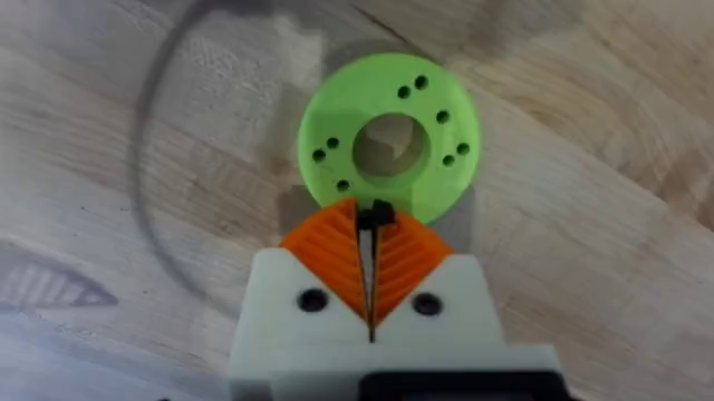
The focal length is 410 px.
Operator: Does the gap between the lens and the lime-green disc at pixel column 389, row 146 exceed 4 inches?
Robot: Yes
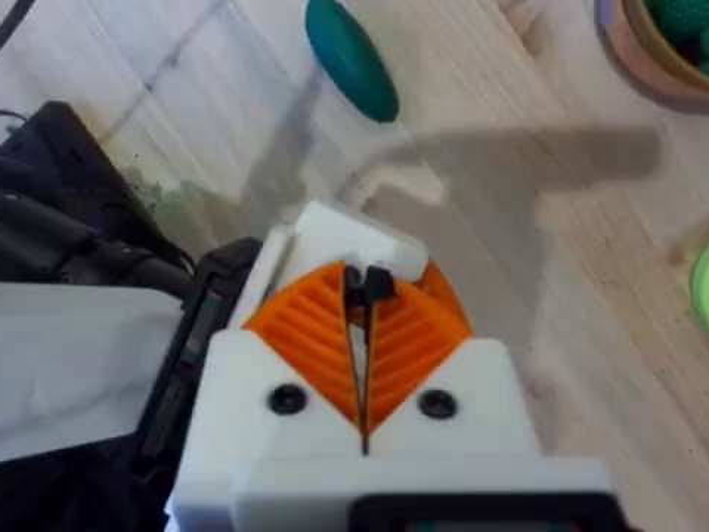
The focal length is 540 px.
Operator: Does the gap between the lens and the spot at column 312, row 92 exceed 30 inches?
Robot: No
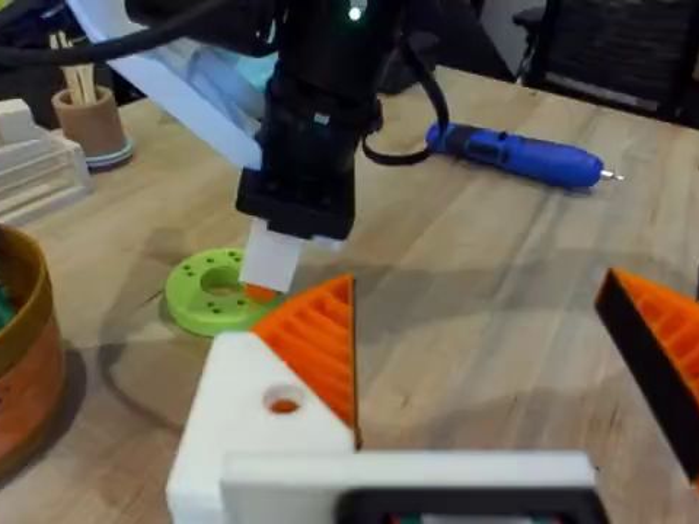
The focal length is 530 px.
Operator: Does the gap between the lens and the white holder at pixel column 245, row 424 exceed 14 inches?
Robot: No
